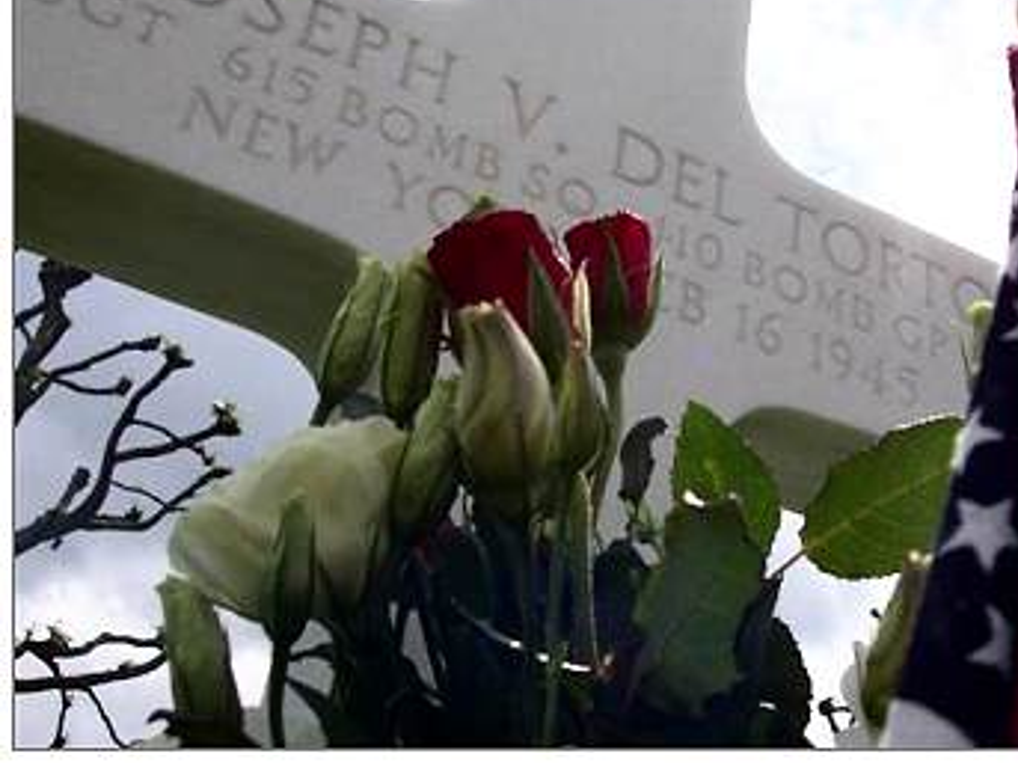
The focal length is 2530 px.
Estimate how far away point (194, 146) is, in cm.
126.5
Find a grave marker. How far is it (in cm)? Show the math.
Position in the image: (461, 102)
Edges: (16, 4), (986, 262)
Size in pixels = √((986 − 16)² + (262 − 4)²) = 1004 px
True size ≈ 55.3 cm
Depth = focal length × true size / size in pixels = 2530 × 55.3 / 1004 = 139.4 cm
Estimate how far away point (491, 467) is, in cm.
62.8
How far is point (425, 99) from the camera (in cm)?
135.9
